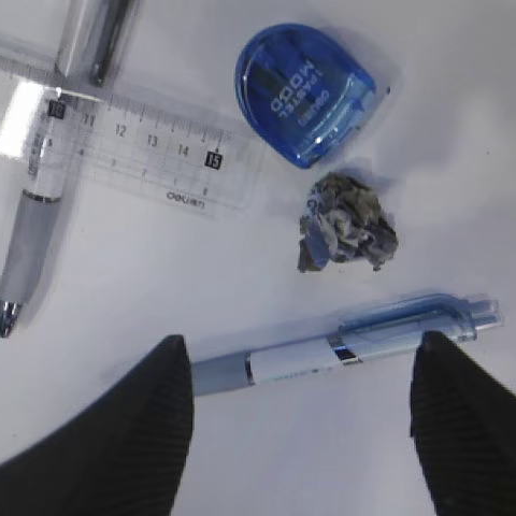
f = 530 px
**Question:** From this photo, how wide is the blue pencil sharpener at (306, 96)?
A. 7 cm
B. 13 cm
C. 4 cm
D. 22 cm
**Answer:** C. 4 cm

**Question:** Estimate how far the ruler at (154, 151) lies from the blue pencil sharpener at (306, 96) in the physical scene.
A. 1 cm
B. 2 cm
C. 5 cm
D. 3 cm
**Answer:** C. 5 cm

